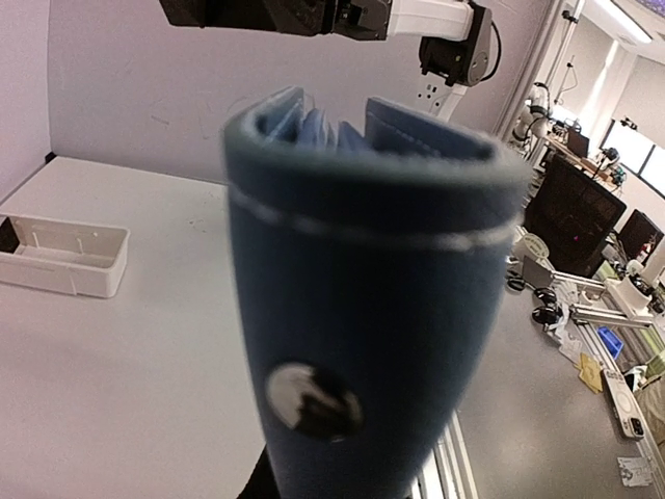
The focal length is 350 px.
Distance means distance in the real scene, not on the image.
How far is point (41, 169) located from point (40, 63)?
0.848 feet

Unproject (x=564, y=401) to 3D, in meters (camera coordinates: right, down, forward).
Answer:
(0.417, 0.273, 0.473)

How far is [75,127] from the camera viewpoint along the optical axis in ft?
2.20

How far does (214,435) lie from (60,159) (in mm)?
721

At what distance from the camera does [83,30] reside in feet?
1.78

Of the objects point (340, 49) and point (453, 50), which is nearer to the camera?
point (453, 50)

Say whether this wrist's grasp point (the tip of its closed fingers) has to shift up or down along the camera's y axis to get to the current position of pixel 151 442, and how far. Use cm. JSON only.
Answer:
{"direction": "down", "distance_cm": 15.9}

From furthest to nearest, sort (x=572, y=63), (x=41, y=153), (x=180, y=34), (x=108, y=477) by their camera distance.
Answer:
(x=572, y=63)
(x=41, y=153)
(x=180, y=34)
(x=108, y=477)

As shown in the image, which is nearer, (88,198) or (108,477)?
(108,477)

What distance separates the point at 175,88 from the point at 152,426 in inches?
24.72

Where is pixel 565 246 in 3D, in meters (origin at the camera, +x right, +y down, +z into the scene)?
(1.314, 0.020, 1.617)

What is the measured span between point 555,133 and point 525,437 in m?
3.27

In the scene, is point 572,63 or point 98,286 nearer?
point 98,286

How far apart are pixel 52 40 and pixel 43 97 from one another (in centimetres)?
13.4

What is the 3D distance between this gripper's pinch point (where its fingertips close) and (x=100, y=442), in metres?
0.34

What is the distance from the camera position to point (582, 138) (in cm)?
232.1

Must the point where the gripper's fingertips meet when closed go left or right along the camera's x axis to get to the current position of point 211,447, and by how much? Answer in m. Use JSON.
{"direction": "left", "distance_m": 0.119}

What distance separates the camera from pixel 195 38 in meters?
0.59

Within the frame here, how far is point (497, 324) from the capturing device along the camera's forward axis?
0.59 m

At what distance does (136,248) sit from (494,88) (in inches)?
30.74

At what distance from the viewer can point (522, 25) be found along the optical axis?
580mm

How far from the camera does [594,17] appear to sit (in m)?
3.10

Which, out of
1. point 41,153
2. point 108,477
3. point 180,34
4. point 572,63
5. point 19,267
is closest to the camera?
point 108,477

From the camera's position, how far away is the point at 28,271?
37.4 cm

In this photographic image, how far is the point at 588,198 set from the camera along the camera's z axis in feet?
4.76

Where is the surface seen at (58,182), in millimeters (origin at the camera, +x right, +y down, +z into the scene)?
(-557, -128, 599)

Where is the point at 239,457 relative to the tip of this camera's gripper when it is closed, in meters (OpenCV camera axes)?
(-0.089, 0.176, 0.232)
